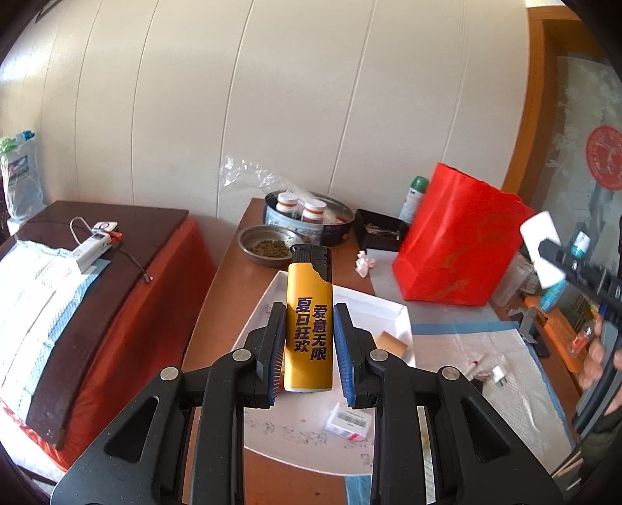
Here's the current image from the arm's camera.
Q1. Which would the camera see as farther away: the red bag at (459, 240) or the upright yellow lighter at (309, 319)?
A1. red bag

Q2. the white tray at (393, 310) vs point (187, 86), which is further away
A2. point (187, 86)

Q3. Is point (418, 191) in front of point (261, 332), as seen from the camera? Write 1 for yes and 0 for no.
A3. 0

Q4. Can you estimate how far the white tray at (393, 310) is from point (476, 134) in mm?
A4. 811

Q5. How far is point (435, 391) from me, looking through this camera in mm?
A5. 63

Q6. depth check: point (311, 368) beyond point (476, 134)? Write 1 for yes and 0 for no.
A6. 0

